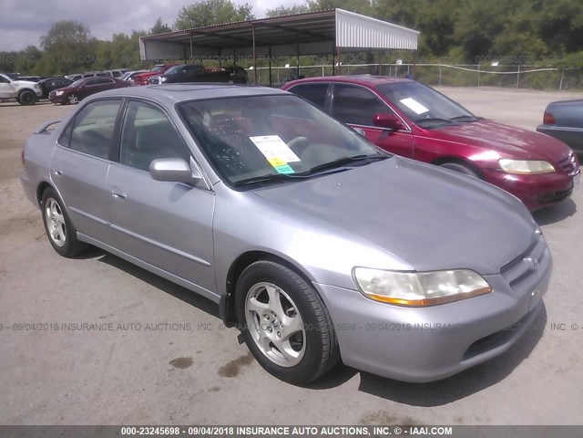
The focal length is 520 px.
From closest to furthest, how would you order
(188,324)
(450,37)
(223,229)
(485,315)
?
(485,315)
(223,229)
(188,324)
(450,37)

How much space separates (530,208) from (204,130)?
11.3 feet

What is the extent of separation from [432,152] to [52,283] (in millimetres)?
3884

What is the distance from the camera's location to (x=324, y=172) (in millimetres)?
3445

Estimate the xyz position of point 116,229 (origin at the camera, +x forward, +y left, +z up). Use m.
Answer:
(3.93, 1.33, -0.08)

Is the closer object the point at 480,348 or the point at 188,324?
the point at 480,348

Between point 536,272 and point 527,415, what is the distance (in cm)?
77

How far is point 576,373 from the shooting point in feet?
9.52

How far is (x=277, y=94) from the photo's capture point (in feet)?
13.6

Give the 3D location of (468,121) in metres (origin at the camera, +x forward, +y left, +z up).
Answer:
(6.20, -2.12, 1.16)

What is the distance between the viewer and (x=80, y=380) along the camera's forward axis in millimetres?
3004

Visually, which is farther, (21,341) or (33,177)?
(33,177)

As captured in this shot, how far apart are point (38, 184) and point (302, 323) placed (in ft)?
11.1

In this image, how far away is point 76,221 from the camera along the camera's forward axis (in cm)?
446

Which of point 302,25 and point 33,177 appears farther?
point 302,25

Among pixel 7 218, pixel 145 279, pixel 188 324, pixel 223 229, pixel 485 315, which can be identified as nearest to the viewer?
pixel 485 315

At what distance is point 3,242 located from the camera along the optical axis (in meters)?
5.47

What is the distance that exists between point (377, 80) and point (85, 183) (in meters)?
3.83

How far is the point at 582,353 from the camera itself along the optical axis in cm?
309

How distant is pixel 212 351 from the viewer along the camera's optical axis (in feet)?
10.7

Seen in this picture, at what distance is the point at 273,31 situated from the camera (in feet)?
72.5

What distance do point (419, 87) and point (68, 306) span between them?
4.83 m

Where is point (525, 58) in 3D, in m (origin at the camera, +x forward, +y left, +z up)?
(39.81, -17.93, 12.27)
